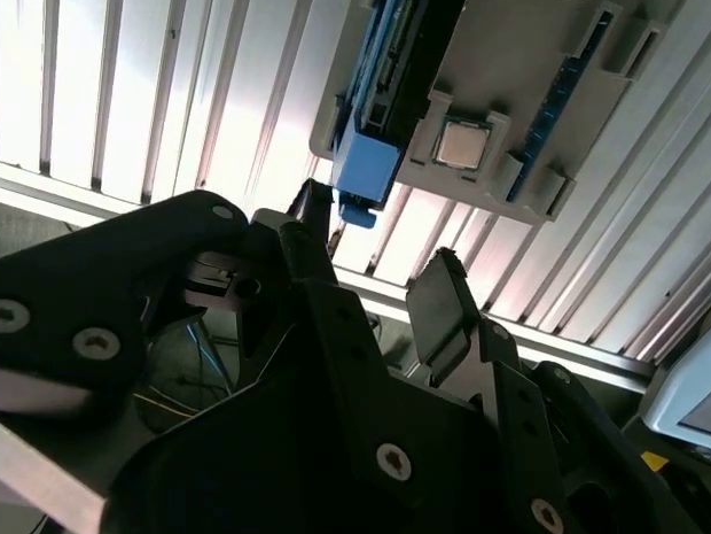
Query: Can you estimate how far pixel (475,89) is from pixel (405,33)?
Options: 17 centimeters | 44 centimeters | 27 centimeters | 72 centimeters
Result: 17 centimeters
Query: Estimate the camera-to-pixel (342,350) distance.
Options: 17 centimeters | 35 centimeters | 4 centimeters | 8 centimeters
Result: 8 centimeters
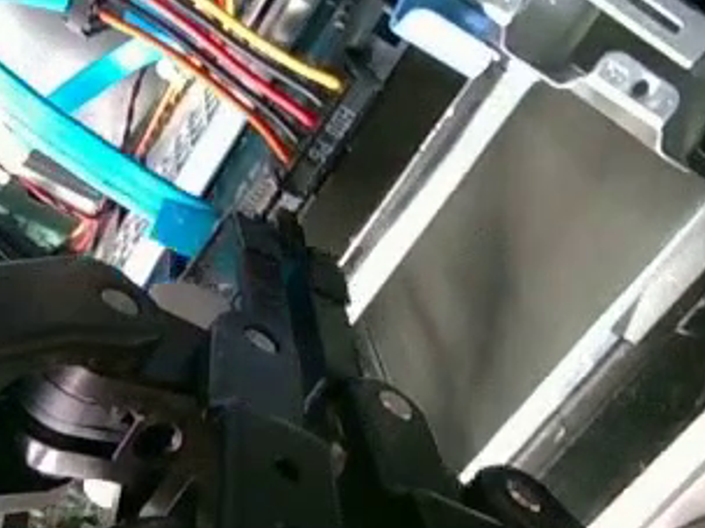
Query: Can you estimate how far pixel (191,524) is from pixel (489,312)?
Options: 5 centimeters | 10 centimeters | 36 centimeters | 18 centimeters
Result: 18 centimeters
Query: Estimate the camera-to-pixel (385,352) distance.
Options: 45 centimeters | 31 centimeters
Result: 31 centimeters
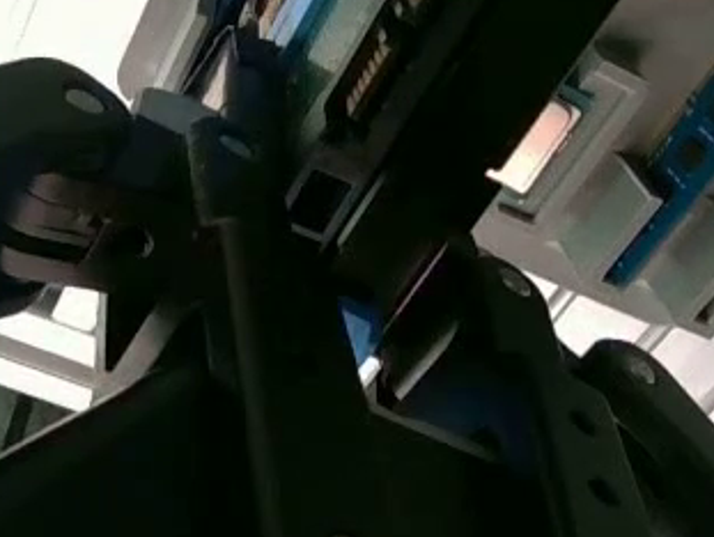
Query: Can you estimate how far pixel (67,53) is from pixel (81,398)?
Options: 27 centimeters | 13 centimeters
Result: 13 centimeters
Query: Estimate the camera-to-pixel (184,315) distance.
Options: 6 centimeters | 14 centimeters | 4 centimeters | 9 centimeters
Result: 9 centimeters
